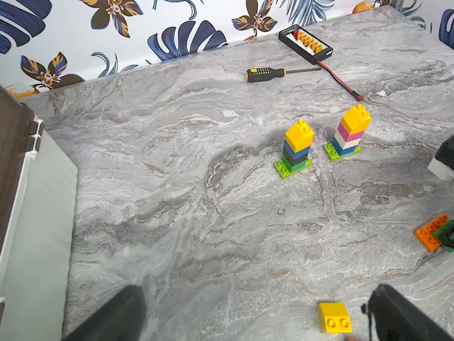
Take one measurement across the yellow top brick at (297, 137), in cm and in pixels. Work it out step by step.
True span ≈ 4.1 cm
Edge pixels: (289, 145), (310, 128)
Span in the image = √((310 − 289)² + (145 − 128)²) = 27 px
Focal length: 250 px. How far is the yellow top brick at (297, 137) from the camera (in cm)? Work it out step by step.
Depth = focal length × true span / span in the image = 250 × 4.1 / 27 = 38.0 cm
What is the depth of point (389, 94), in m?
0.58
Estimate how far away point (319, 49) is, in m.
0.64
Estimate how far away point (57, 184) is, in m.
0.37
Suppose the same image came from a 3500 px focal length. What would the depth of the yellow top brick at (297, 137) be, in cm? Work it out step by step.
Depth = focal length × true span / span in the image = 3500 × 4.1 / 27 = 531.5 cm
